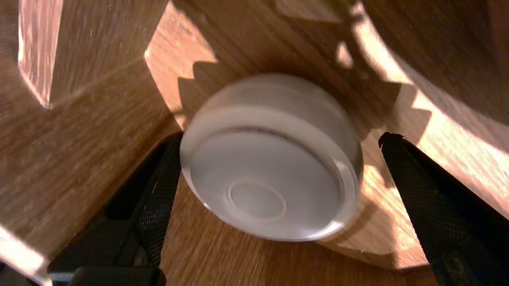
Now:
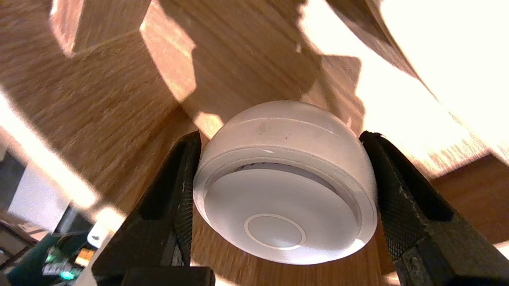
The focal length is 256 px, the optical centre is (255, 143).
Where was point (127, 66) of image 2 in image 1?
[126, 105]
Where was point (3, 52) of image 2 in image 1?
out of view
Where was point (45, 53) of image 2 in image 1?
[10, 110]
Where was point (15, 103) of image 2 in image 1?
out of view
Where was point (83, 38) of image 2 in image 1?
[63, 85]
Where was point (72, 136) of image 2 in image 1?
[47, 211]
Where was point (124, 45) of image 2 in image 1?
[122, 79]
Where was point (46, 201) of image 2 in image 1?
hidden
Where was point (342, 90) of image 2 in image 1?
hidden
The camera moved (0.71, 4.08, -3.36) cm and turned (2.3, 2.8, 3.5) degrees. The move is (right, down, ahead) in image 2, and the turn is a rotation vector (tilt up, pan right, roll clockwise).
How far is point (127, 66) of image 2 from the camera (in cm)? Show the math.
Same point in image 1: (126, 105)
Lens distortion: small
Corrected for the turn = (126, 105) rotated by (-2.3, -2.8, -3.5) degrees = (109, 123)
Disparity in y = 123 - 66 = 57 px
Pixels from centre = 123 - 143 = -20 px
Depth = (focal length × move down - pixels from centre × move ahead) / disparity = (256 × 4.08 - (-20) × (-3.36)) / 57 = (1044.48 - 67.2) / 57 = 977.28 / 57 = 17.1 cm
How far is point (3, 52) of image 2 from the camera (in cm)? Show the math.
Same point in image 1: out of view, so can't triangulate
Estimated depth ≈ 10.7 cm
